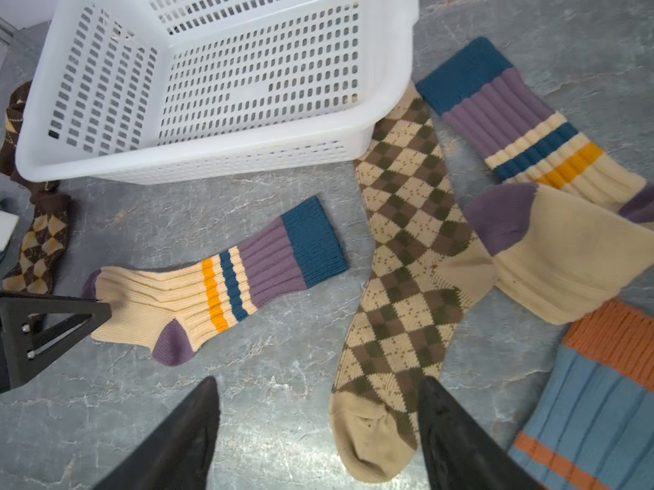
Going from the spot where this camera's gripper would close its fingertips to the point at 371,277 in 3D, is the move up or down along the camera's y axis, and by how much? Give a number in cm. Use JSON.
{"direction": "up", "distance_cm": 2.3}

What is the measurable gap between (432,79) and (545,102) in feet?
0.309

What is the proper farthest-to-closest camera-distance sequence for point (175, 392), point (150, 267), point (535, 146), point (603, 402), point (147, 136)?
point (147, 136) > point (150, 267) > point (175, 392) > point (535, 146) > point (603, 402)

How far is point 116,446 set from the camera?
27.1 centimetres

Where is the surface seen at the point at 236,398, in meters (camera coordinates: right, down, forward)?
(-0.083, 0.130, 0.250)

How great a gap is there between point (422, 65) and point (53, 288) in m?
0.499

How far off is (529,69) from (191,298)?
0.373m

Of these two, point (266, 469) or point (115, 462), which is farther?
point (115, 462)

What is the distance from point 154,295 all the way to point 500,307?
32.8cm

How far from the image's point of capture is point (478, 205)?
0.224m

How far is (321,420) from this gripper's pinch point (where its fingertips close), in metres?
0.158

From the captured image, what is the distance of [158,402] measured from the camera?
0.882 feet

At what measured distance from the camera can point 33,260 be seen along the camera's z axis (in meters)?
0.344

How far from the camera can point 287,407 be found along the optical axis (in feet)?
0.780

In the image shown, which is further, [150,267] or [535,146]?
[150,267]

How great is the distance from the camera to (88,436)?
0.925 ft

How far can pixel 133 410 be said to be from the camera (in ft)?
0.900

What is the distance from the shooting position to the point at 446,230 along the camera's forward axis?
0.732 feet

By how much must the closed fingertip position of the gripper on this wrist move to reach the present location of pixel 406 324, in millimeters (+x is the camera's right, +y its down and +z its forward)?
(66, 10, 127)

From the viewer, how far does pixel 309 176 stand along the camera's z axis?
10.94 inches

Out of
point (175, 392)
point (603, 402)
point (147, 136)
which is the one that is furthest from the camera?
point (147, 136)

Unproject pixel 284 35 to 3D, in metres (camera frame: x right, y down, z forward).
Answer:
(-0.051, -0.229, 0.315)

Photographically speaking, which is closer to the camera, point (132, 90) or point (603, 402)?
point (603, 402)

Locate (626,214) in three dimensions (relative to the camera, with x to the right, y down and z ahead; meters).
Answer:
(0.207, -0.020, 0.199)

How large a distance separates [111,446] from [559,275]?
417mm

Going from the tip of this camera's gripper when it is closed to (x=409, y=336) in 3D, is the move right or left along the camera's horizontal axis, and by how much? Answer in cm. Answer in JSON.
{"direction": "right", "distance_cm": 6.8}

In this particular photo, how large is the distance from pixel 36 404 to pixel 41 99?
315mm
